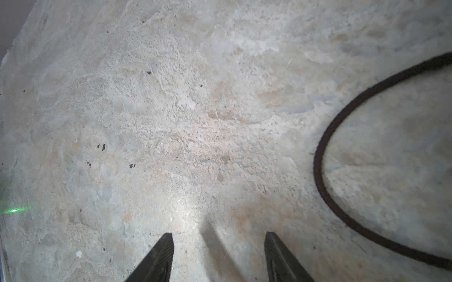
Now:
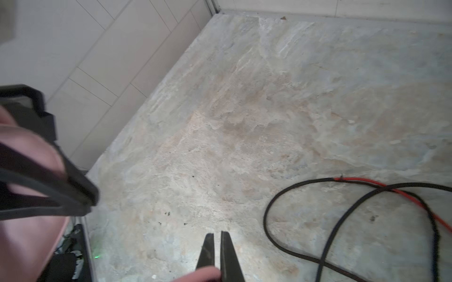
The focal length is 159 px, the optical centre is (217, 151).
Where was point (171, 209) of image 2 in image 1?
[107, 138]
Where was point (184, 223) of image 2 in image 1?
[130, 165]
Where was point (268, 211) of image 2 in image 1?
[328, 141]
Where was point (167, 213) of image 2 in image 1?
[101, 147]
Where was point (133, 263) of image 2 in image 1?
[50, 227]
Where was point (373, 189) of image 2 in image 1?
out of view
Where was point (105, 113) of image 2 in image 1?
out of view
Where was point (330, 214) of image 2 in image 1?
out of view
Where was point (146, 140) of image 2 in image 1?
[68, 18]
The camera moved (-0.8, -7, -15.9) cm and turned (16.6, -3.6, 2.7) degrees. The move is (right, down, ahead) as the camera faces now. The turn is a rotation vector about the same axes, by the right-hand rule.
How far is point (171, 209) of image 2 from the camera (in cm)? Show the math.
Match in image 1: (107, 138)
Lens distortion: small
Without the rotation = (107, 138) rotated by (-16.6, 3.6, -2.7) degrees = (120, 189)
Disparity in x = 120 - 171 = -51 px
Pixels from centre = 120 - 217 = -97 px
Depth = (focal length * move right - pixels from centre * move ahead) / disparity = (159 * (-0.8) - (-97) * (-15.9)) / (-51) = (-127.2 - 1542.3) / (-51) = -1669.5 / (-51) = 32.7 cm
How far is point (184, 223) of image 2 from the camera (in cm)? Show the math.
Match in image 1: (130, 165)
Lens distortion: small, but non-square pixels can throw off triangulation
Depth by eye: about 30.3 cm
